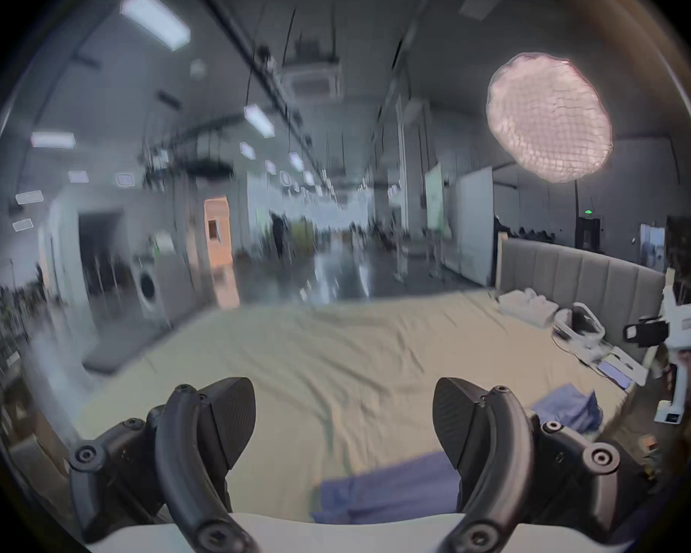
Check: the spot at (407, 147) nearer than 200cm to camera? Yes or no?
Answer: no
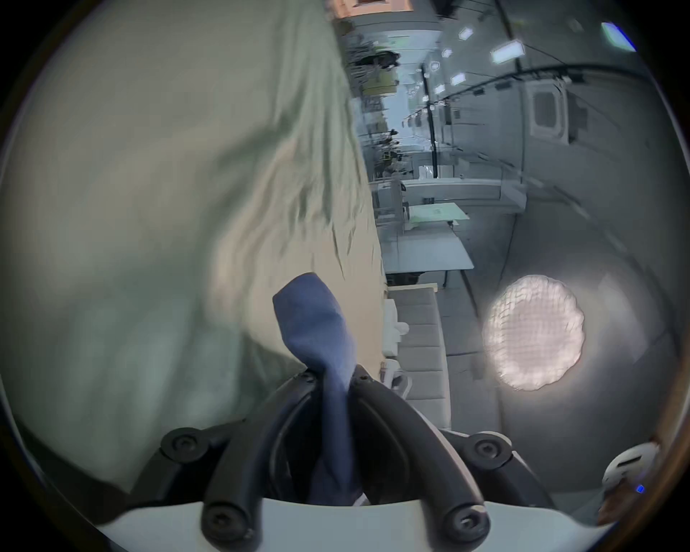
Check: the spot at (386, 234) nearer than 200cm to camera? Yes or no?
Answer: no
